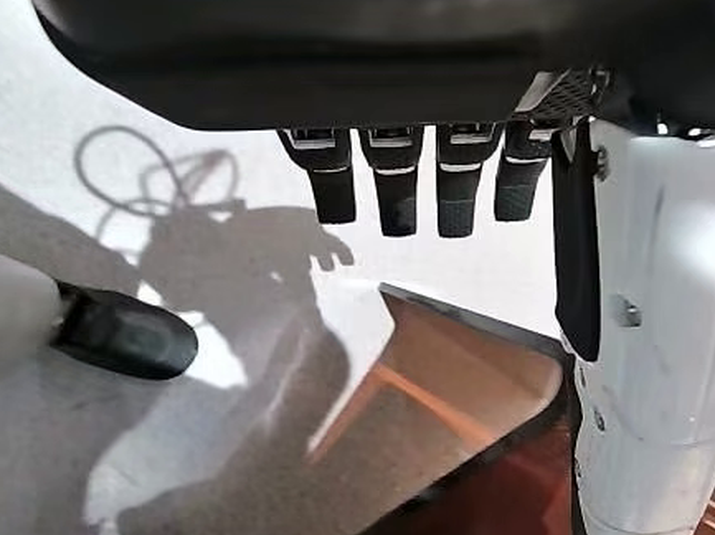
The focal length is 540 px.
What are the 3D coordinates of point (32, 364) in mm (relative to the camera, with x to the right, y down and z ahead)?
(-262, 79, 468)

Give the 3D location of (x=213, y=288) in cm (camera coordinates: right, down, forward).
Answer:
(-13.2, 1.9, 51.5)

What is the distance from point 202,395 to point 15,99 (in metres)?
0.294

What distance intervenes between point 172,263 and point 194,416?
14.0 cm

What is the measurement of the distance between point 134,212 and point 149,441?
0.202 m

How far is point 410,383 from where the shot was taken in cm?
56.4

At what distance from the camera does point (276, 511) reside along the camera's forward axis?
1.679 feet

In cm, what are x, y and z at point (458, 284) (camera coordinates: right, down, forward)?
(11.3, 2.0, 59.1)

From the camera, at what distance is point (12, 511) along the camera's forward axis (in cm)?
45.6

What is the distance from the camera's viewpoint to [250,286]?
524 millimetres

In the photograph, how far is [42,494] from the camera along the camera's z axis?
46.2cm

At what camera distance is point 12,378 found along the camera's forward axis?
46.4 centimetres

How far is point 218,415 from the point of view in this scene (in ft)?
1.659

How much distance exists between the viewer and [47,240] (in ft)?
1.576

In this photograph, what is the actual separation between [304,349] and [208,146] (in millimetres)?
214

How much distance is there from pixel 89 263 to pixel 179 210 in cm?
8.5

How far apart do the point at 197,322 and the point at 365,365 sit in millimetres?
167

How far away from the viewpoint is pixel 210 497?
0.497 metres
